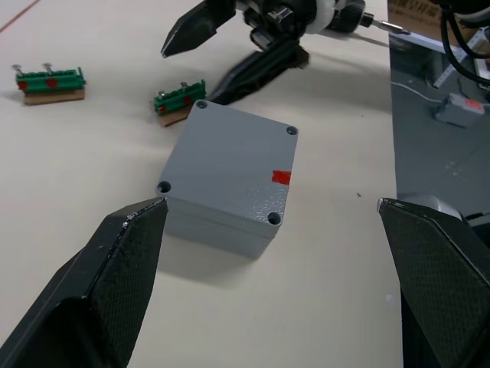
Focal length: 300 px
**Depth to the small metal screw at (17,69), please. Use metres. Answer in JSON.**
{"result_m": 0.231}

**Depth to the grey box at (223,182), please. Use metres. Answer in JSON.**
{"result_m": 0.173}

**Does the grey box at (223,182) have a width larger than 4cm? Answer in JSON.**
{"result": true}

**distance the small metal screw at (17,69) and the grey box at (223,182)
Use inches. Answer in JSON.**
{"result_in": 7.7}

